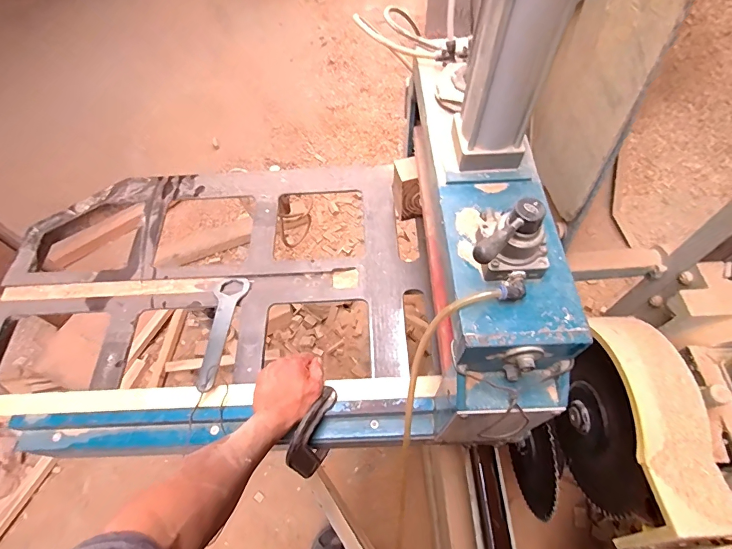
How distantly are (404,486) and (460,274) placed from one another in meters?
1.067

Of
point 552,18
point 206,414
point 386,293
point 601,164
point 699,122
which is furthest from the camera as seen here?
point 699,122

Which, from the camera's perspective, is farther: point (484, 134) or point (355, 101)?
point (355, 101)

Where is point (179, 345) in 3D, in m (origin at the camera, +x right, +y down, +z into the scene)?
(-0.763, 0.291, 1.614)

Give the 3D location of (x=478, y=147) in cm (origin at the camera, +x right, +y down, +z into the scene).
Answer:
(13.2, -15.0, 47.7)

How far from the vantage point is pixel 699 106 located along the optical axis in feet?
6.909

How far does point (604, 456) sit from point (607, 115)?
0.382 meters

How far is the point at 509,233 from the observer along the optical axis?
358 mm

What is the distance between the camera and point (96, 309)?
2.560 feet

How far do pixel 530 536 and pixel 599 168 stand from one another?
921 millimetres

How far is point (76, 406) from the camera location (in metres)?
0.638

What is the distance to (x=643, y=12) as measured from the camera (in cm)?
33.8

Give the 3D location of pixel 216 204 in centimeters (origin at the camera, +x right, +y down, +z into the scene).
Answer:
(-75.6, -35.2, 201.0)

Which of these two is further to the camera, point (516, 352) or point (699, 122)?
point (699, 122)

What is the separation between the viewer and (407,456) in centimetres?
130.8

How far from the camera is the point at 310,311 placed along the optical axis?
1.523 m

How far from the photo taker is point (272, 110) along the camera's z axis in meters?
2.394

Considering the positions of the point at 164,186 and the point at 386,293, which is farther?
the point at 164,186

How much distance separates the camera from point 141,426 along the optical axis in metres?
0.619

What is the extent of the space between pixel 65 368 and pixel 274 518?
3.327 ft

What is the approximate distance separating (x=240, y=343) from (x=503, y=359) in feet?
1.559

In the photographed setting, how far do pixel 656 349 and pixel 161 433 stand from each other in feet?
2.233

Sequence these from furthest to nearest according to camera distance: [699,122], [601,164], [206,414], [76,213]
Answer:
[699,122]
[76,213]
[206,414]
[601,164]
